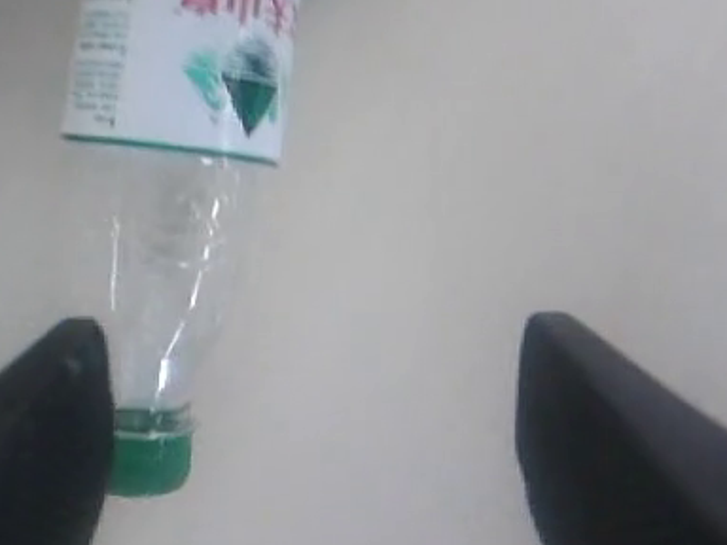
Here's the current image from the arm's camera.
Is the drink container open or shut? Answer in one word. Shut
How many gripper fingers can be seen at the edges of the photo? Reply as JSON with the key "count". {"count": 2}
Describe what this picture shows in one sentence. A clear plastic bottle with a green cap and a white label with red and green printing lies on a plain pale surface, with a dark gripper finger at each side of the view.
How far is it from the green cap at column 152, row 460 over to the spot at pixel column 383, row 87? Tell me briefly. 14.4 centimeters
between the spot at pixel column 478, row 345 and the green cap at column 152, row 460 which is further from camera
Tell me briefly. The spot at pixel column 478, row 345 lies farther out.
